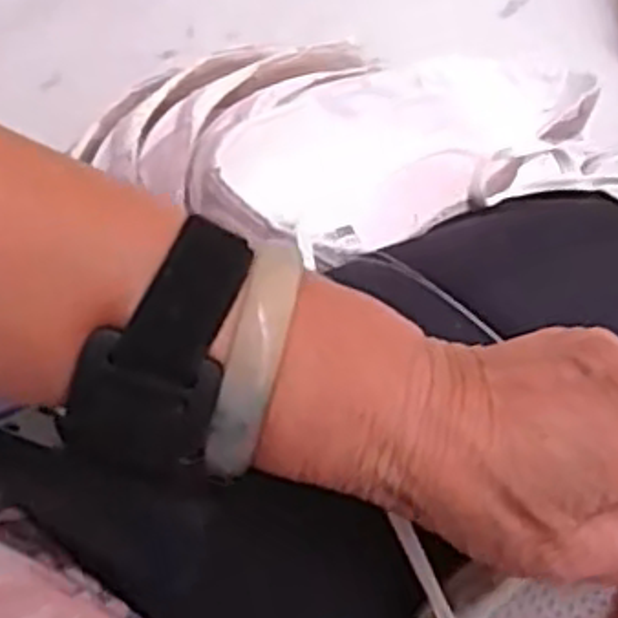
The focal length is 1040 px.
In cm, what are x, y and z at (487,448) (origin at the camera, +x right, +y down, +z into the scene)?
(4.9, 3.8, 28.9)

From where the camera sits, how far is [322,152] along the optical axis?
0.562 meters

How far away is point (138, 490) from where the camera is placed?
32.0 cm

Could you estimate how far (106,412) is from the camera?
0.951 feet

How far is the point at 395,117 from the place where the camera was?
55.6 cm

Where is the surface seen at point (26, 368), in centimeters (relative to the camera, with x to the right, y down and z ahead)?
(-7.1, 1.4, 28.2)

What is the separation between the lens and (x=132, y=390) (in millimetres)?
282

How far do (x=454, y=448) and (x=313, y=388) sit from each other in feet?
0.139

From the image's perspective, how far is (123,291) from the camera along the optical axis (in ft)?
0.906

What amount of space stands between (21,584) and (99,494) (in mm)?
33

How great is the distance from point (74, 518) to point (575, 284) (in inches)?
7.60

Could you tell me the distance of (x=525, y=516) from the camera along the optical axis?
0.955 feet

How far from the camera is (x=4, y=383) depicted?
0.939 feet

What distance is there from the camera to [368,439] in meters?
0.289

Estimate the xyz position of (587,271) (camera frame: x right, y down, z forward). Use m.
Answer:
(0.108, -0.014, 0.393)
